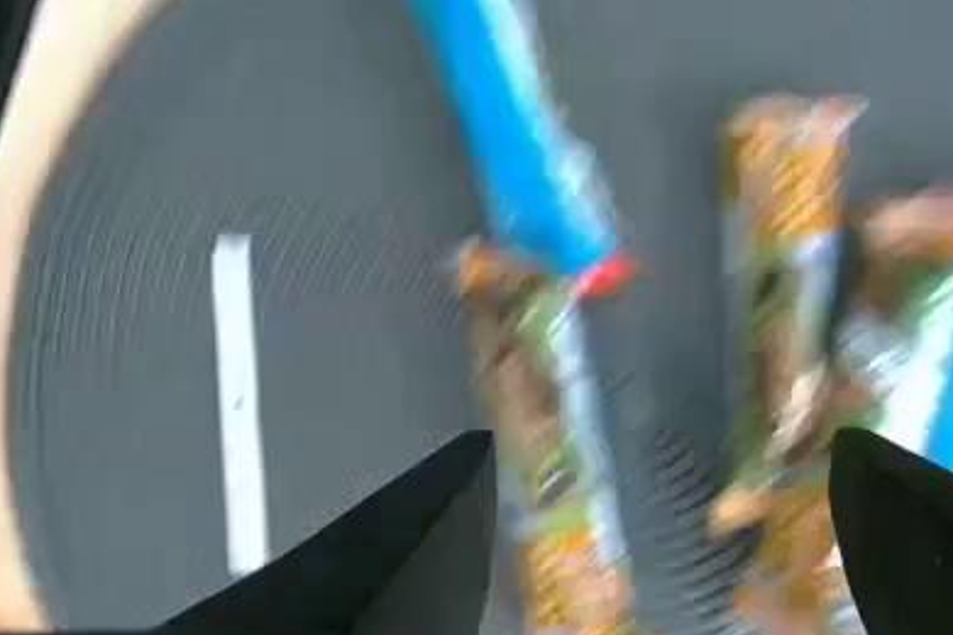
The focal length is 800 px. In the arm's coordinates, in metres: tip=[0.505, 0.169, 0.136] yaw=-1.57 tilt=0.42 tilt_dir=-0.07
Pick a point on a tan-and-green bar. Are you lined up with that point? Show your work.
Tan-and-green bar: at (558, 482)
Spot straight below the gripper: (608, 408)
Gap right in the image ≈ -0.015 m
Gap up in the image ≈ -0.019 m
Image right, in the arm's axes = (cos(yaw), sin(yaw)) = (cos(-1.57), sin(-1.57)) = (0.001, -1.000)
Image up, in the arm's axes = (-sin(yaw), cos(yaw)) = (1.000, 0.001)
Move = gap right × image right + gap up × image up = -0.015 × (0.001, -1.000) + (-0.019) × (1.000, 0.001) = (-0.019, 0.015) m
New position = tip + move = (0.505, 0.169) + (-0.019, 0.015) = (0.486, 0.184) m
Length of the move = √((-0.019)² + 0.015²) = 0.024 m
Lined up (within 0.02 m)? 0.024 ≥ 0.02, so no
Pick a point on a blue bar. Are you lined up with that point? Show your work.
Blue bar: at (504, 103)
Spot straight below the gripper: (608, 408)
Gap right in the image ≈ -0.031 m
Gap up in the image ≈ 0.084 m
Image right, in the arm's axes = (cos(yaw), sin(yaw)) = (cos(-1.57), sin(-1.57)) = (0.001, -1.000)
Image up, in the arm's axes = (-sin(yaw), cos(yaw)) = (1.000, 0.001)
Move = gap right × image right + gap up × image up = -0.031 × (0.001, -1.000) + 0.084 × (1.000, 0.001) = (0.084, 0.031) m
New position = tip + move = (0.505, 0.169) + (0.084, 0.031) = (0.589, 0.200) m
Length of the move = √(0.084² + 0.031²) = 0.090 m
Lined up (within 0.02 m)? 0.090 ≥ 0.02, so no
